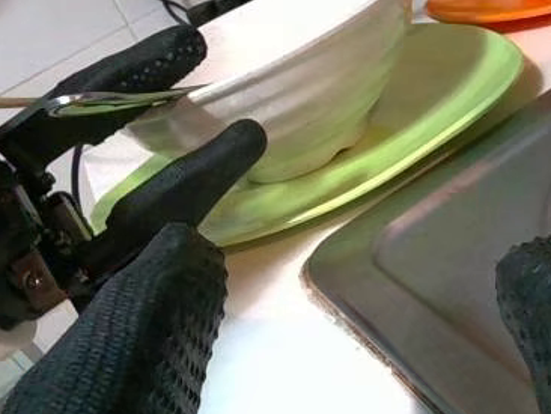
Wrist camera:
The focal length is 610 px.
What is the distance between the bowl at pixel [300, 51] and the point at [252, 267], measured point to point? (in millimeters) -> About 83 mm
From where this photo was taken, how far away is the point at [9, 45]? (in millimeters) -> About 722 mm
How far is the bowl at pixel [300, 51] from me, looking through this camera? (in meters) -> About 0.205 m
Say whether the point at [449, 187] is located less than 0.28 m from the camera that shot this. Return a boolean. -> True
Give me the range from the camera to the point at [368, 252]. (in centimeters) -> About 19.7 cm
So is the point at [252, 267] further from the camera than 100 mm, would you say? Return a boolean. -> True
